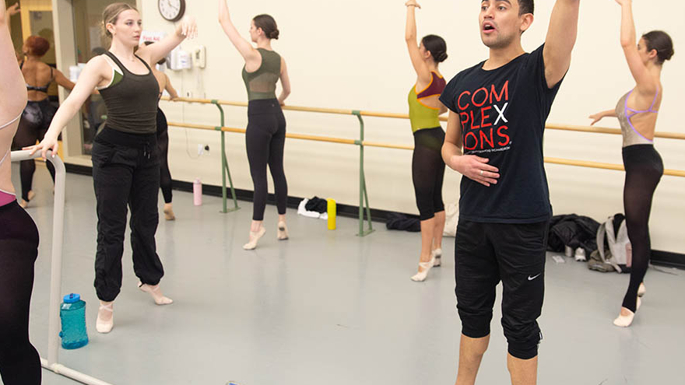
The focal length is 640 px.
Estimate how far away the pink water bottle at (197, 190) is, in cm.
633.6
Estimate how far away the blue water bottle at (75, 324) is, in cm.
309.0
